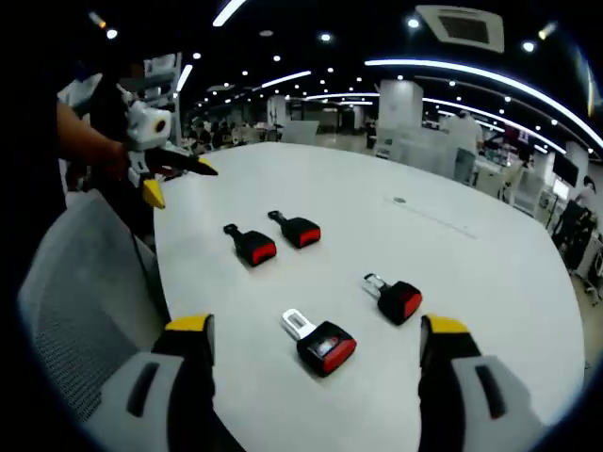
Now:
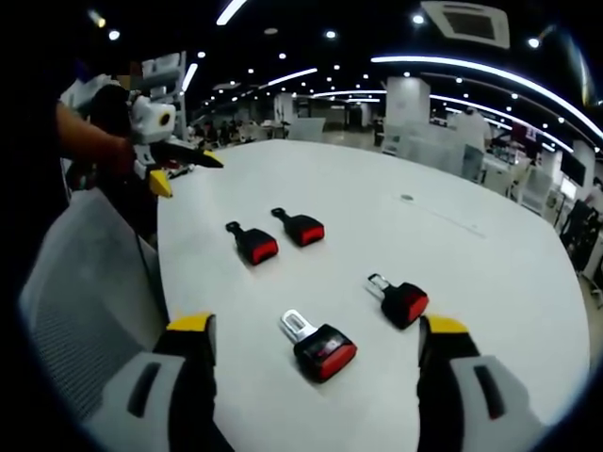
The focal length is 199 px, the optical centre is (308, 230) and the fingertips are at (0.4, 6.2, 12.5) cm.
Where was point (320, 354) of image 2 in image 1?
[322, 350]
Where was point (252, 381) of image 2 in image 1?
[256, 378]
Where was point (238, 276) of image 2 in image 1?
[237, 277]
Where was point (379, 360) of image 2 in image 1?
[377, 354]
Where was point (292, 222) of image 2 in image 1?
[289, 225]
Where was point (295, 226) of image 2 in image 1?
[292, 228]
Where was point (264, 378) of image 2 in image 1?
[268, 374]
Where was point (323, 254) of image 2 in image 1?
[320, 255]
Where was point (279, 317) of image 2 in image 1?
[280, 316]
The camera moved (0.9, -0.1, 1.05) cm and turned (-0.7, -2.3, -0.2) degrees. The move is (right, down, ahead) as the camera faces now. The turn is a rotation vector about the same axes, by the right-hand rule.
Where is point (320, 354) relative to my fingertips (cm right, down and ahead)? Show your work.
Match in image 1: (322, 350)
Lens distortion: significant, but it mostly cancels in the depth
Without the rotation = (322, 350) rotated by (0.7, 2.3, 0.2) degrees = (330, 347)
Shift in x = 330 - 320 = 10 px
Pixels from centre = 330 - 308 = 22 px
Depth = (focal length * move right - pixels from centre * move ahead) / shift = (199 * 0.9 - 22 * 1.05) / 10 = (179.1 - 23.1) / 10 = 156 / 10 = 15.6 cm
Right of the camera ≈ 1.1 cm
Down from the camera ≈ 11.3 cm
Offset = (right, down, depth) - fingertips = (1.1, 11.3, 15.6) - (0.4, 6.2, 12.5) = (0.7, 5.1, 3.1) cm
Would the fingertips close on that exact spot? no
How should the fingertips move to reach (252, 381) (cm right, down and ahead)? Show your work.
Match in image 1: (256, 378)
Lens distortion: too large to triangulate
Depth by eye ≈ 15.2 cm
Right of the camera ≈ -5.7 cm
Down from the camera ≈ 15.3 cm
Offset = (right, down, depth) - fingertips = (-5.7, 15.3, 15.2) - (0.4, 6.2, 12.5) = (-6.1, 9.1, 2.7) cm
Would the fingertips close on that exact spot? no
